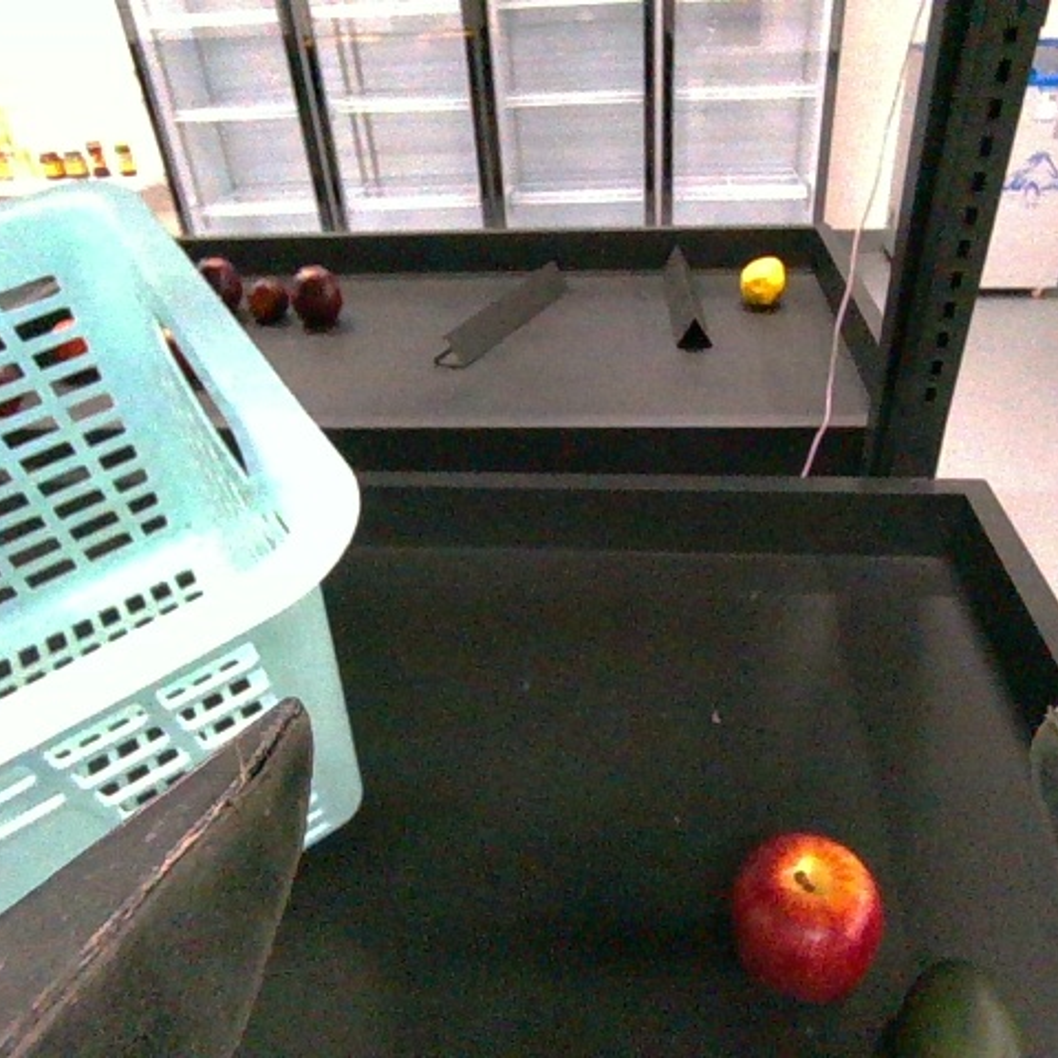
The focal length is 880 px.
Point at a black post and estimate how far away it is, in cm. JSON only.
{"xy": [942, 245], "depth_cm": 67.7}
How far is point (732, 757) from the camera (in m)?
0.619
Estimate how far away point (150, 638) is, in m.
0.212
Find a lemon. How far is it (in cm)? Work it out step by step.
Location: (765, 278)
Edges: (763, 256), (763, 311)
Size in pixels = 311 - 256 = 55 px
True size ~ 8.7 cm
Distance = focal length * true size / size in pixels = 880 * 8.7 / 55 = 139.2 cm
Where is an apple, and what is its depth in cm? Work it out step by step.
Location: (803, 913)
Edges: (808, 834), (808, 1001)
Size in pixels = 1001 - 834 = 167 px
True size ~ 8.2 cm
Distance = focal length * true size / size in pixels = 880 * 8.2 / 167 = 43.2 cm
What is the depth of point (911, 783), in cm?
59.5
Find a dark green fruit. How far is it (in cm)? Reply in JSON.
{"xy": [957, 1021], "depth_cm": 41.4}
